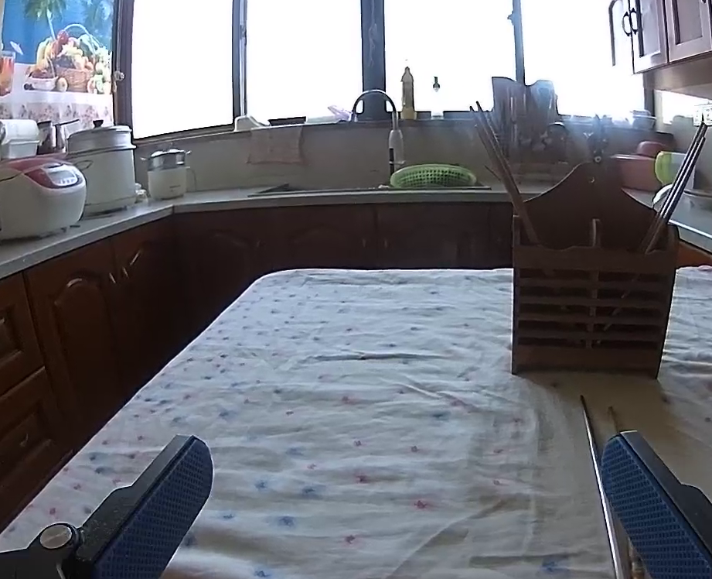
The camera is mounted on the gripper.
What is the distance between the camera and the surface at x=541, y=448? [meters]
Roughly 0.292 m.

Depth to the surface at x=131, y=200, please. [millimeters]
The depth is 1596 mm.

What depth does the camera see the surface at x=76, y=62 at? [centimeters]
The camera is 177.9 cm from the surface at x=76, y=62.

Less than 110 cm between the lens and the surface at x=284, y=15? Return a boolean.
False

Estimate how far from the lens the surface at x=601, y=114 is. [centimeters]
The depth is 183.4 cm.

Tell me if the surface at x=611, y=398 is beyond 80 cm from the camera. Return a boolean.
False

